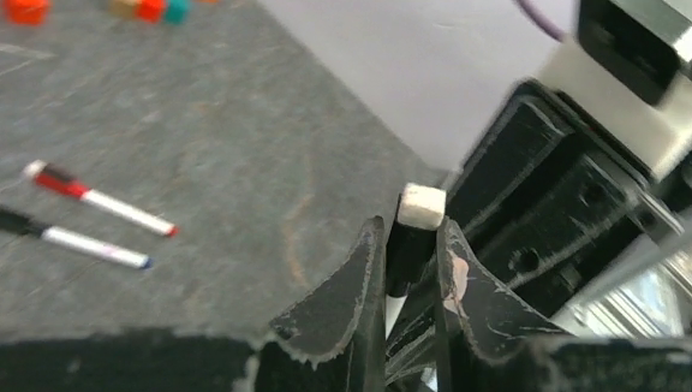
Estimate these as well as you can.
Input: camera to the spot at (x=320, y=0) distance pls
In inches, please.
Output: approx. 30.0 in
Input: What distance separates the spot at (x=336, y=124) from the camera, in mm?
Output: approx. 700 mm
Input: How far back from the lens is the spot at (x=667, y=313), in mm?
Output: approx. 985 mm
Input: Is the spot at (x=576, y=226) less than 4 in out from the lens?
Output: nope
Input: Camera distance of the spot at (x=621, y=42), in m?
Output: approx. 0.152 m
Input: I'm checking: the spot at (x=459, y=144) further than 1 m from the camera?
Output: nope
